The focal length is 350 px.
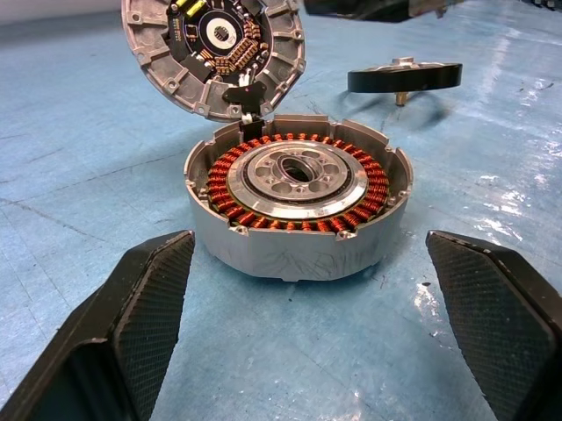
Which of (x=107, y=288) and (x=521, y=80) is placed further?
(x=521, y=80)

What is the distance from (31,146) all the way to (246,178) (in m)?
0.165

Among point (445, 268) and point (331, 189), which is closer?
point (445, 268)

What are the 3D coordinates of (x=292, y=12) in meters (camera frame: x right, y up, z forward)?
(0.006, 0.109, 0.186)

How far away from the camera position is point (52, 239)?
15.4cm

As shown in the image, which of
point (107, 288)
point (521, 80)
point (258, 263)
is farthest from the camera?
point (521, 80)

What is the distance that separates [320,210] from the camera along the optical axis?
129 mm

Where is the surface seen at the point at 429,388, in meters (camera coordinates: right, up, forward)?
(0.046, -0.054, 0.105)

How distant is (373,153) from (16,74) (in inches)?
13.53

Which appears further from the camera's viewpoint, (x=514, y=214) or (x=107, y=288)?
(x=514, y=214)

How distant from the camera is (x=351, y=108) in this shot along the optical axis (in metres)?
0.267

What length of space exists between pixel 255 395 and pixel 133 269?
0.057m

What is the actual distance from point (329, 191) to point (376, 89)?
15.1 centimetres

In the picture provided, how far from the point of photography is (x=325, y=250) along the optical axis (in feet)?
0.375

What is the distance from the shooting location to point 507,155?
0.214 meters

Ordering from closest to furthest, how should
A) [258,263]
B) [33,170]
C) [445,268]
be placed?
[445,268] < [258,263] < [33,170]

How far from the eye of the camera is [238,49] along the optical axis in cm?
17.7

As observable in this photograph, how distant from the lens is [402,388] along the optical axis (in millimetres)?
105

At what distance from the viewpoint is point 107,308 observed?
64mm

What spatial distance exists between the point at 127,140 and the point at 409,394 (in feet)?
0.690

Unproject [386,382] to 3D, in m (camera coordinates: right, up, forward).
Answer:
(0.033, -0.053, 0.107)

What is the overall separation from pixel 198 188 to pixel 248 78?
68 mm

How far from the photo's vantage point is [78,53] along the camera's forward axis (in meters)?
0.367
